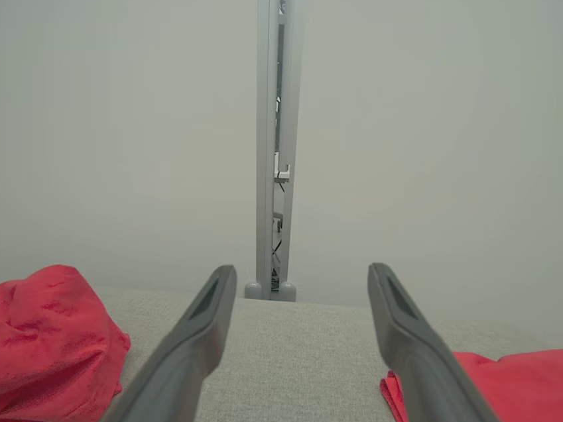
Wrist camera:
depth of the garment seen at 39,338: 22 centimeters
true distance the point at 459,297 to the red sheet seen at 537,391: 49 centimeters
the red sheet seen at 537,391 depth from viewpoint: 24 centimeters
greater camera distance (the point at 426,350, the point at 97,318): The point at 97,318
